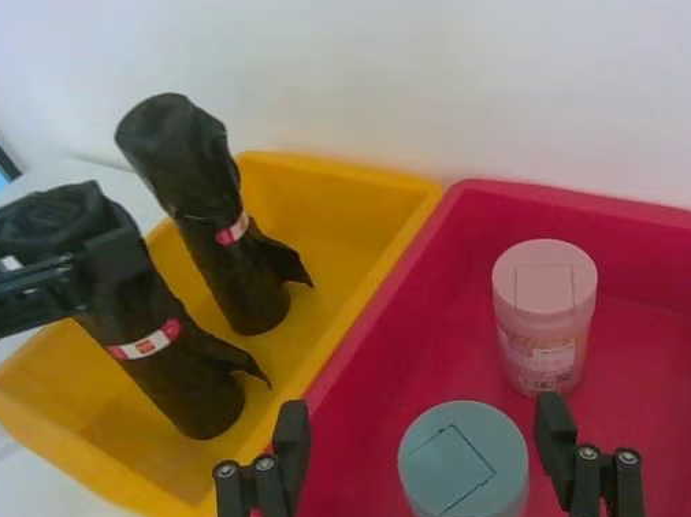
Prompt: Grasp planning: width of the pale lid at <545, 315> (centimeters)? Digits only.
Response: 4.8

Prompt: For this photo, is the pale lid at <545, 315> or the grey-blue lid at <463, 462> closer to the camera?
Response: grey-blue lid

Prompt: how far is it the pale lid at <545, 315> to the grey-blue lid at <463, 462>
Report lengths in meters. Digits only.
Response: 0.082

